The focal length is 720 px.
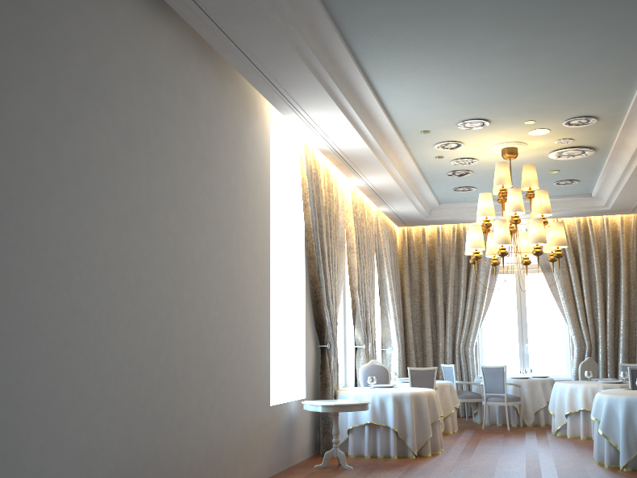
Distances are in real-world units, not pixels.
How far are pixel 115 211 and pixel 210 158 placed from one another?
1.80 metres

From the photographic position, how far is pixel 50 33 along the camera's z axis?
448 cm

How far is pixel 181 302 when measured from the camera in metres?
6.00

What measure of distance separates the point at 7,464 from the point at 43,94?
2.18 m

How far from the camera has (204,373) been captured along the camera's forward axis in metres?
6.37

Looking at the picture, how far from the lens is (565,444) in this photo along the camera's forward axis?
10.4 meters

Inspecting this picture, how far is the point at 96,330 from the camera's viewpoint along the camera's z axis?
4786 millimetres

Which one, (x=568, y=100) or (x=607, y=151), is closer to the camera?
(x=568, y=100)

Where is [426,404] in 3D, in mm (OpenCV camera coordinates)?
(1423, 2186, 9452)

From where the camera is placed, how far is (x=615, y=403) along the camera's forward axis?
838 cm

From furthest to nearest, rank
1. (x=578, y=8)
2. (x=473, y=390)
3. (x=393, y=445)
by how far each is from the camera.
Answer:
(x=473, y=390)
(x=393, y=445)
(x=578, y=8)

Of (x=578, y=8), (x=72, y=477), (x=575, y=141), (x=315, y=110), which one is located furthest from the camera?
(x=575, y=141)

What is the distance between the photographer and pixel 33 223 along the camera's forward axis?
422 cm

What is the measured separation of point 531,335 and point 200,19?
17631mm

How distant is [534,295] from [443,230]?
23.2 feet

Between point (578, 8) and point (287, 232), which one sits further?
point (287, 232)

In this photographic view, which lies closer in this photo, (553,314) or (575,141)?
(575,141)

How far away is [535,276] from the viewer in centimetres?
2143

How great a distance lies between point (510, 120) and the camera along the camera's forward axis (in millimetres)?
9341

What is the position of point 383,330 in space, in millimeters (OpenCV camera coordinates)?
(1294, 1835, 14262)

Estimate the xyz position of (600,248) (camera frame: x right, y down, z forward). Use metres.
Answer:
(5.79, 0.20, 14.76)

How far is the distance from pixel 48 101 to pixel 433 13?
350cm

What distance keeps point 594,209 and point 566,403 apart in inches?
176
